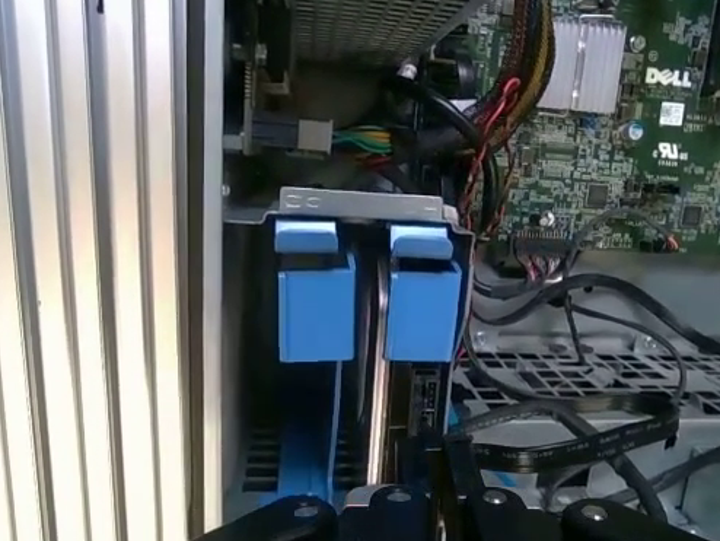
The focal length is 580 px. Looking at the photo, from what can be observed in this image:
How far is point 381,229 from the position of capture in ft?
0.53

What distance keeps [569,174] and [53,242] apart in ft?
0.87

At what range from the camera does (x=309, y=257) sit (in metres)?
0.16

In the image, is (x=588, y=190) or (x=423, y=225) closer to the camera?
(x=423, y=225)

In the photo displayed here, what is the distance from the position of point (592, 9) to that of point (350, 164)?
15.4cm

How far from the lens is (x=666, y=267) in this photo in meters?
0.33

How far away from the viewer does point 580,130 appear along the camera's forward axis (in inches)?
11.55

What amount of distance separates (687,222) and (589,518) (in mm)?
268

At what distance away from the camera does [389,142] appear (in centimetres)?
22.9

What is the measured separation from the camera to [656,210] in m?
0.31

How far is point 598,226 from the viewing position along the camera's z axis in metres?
0.31

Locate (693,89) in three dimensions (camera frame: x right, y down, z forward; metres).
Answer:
(0.175, -0.095, 0.295)

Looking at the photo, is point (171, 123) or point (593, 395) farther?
point (171, 123)

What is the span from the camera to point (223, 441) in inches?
6.24

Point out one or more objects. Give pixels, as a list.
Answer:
- black wire plug (449, 461)

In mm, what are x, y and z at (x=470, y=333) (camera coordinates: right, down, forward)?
(62, 35, 321)

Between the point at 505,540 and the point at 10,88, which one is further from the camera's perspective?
the point at 10,88

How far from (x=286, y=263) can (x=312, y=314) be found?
0.052 feet
